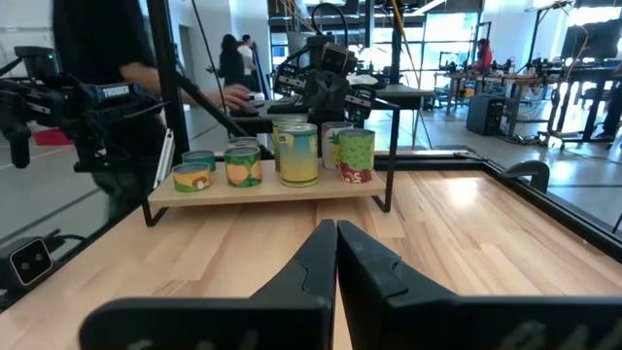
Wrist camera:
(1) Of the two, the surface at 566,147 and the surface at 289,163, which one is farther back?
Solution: The surface at 566,147
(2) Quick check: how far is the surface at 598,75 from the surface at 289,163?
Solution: 449 cm
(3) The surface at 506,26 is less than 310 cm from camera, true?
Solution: No
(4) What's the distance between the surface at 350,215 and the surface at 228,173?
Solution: 22 cm
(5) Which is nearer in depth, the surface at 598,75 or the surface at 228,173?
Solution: The surface at 228,173
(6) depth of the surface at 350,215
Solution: 54 cm
